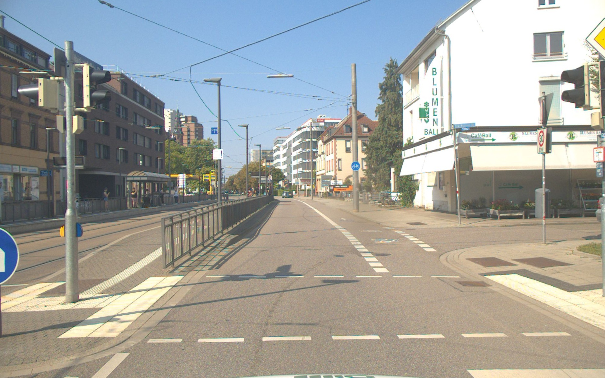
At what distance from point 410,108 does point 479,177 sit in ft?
45.7

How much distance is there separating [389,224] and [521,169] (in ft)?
18.3

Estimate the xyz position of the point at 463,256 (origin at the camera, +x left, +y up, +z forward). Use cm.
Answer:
(-345, -149, 1129)

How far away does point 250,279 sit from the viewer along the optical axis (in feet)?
28.8

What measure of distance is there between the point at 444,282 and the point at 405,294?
1308 millimetres

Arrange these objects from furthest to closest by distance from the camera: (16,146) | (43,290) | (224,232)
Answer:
(16,146)
(224,232)
(43,290)

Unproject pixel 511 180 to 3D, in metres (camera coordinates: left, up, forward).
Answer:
(-8.95, 0.21, 22.34)

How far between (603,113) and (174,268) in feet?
29.9

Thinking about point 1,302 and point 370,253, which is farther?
point 370,253

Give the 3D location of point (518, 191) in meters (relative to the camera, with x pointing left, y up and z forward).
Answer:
(-9.27, -0.26, 22.36)

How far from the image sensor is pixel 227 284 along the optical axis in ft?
27.0

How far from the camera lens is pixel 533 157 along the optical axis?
2008 centimetres

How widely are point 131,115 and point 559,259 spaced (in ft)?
237

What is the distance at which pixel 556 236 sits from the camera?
1469cm

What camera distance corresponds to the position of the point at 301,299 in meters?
7.14

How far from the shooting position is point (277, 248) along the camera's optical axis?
13141 mm

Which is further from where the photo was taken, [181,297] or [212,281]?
[212,281]

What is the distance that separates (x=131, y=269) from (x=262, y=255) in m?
2.96

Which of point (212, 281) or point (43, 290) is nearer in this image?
point (43, 290)

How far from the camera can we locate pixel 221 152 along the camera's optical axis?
630 inches

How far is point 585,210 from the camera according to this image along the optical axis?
22.4 meters

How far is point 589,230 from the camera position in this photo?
52.3ft

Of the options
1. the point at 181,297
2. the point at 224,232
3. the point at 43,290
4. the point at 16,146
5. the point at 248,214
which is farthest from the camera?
the point at 16,146
